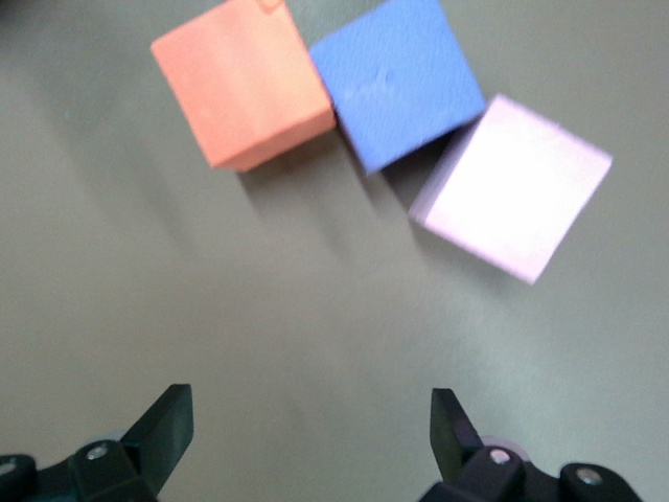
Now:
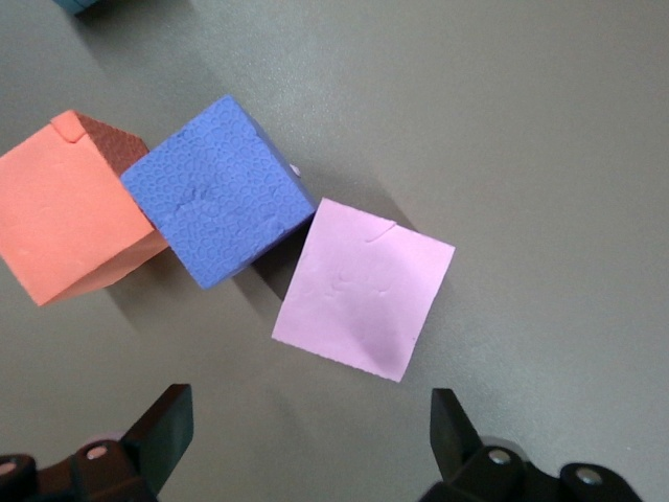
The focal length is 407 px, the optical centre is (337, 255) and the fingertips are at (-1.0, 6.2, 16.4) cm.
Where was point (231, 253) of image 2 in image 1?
[402, 137]
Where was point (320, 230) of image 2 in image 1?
[489, 126]
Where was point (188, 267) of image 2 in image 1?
[359, 144]
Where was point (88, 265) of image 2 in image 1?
[265, 131]
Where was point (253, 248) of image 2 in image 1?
[422, 134]
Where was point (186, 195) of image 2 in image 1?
[369, 75]
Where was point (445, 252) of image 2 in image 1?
[603, 162]
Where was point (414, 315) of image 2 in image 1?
[560, 222]
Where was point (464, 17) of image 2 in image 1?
out of view
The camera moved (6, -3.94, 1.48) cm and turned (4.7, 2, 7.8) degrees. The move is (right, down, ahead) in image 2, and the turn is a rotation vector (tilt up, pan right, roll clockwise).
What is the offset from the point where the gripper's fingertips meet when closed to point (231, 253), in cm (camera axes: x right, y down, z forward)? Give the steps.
In image 1: (402, 137)
Lens distortion: small
Without the rotation = (402, 137) rotated by (-4.7, -2, -7.8) degrees = (372, 166)
Parallax in x = 372 − 231 = 141 px
Pixels from centre = 372 − 337 = 35 px
Depth = (focal length × move right − pixels from centre × move ahead) / parallax = (407 × 6 − 35 × 1.48) / 141 = (2442 − 51.8) / 141 = 2390.2 / 141 = 17.0 cm
Right of the camera = (x − centre x) × depth / focal length = (231 − 337) × 17.0 / 407 = -4.4 cm
Down from the camera = (y − centre y) × depth / focal length = (253 − 255) × 17.0 / 407 = -0.1 cm
From the fingertips = (right, down, depth) − fingertips = (-4.4, -0.1, 17.0) − (-1.0, 6.2, 16.4) = (-3.4, -6.3, 0.6) cm
If I closed now, would that point be between the fingertips? no
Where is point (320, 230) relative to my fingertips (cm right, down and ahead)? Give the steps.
In image 1: (489, 126)
Lens distortion: small
Without the rotation = (489, 126) rotated by (-4.7, -2, -7.8) degrees = (454, 145)
Parallax in x = 454 − 320 = 134 px
Pixels from centre = 454 − 337 = 117 px
Depth = (focal length × move right − pixels from centre × move ahead) / parallax = (407 × 6 − 117 × 1.48) / 134 = (2442 − 173.16) / 134 = 2268.84 / 134 = 16.9 cm
Right of the camera = (x − centre x) × depth / focal length = (320 − 337) × 16.9 / 407 = -0.7 cm
Down from the camera = (y − centre y) × depth / focal length = (230 − 255) × 16.9 / 407 = -1.0 cm
From the fingertips = (right, down, depth) − fingertips = (-0.7, -1.0, 16.9) − (-1.0, 6.2, 16.4) = (0.3, -7.2, 0.5) cm
If I closed now, would that point be between the fingertips? no
